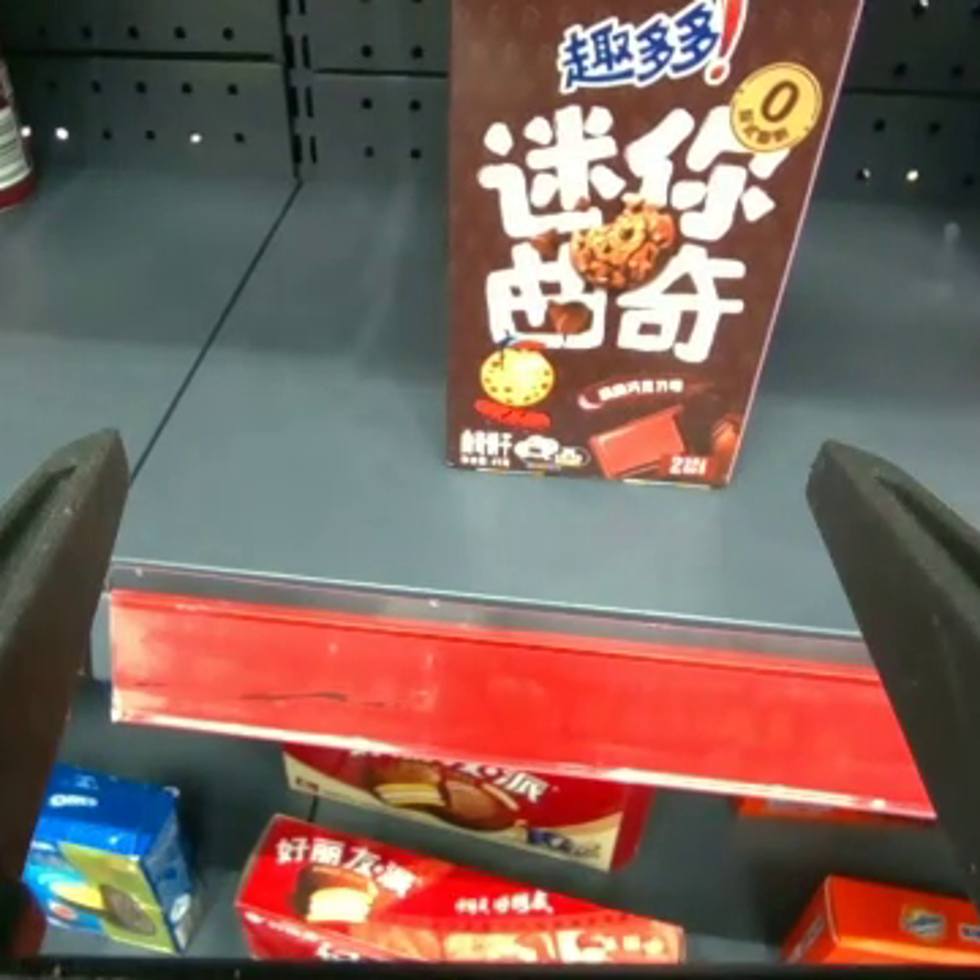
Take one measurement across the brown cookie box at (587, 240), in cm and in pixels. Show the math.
Physical size ~ 8.3 cm
Edge pixels: (449, 239), (792, 242)
Size in pixels = sqrt((792 - 449)**2 + (242 - 239)**2) = 343 px
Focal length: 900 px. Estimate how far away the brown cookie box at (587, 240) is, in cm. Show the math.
Distance = focal length * physical size / size in pixels = 900 * 8.3 / 343 = 21.8 cm
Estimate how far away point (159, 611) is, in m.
0.247
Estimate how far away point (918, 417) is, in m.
0.298
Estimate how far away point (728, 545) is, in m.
0.255
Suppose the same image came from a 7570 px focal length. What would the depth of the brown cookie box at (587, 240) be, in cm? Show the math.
Distance = focal length * physical size / size in pixels = 7570 * 8.3 / 343 = 183.2 cm
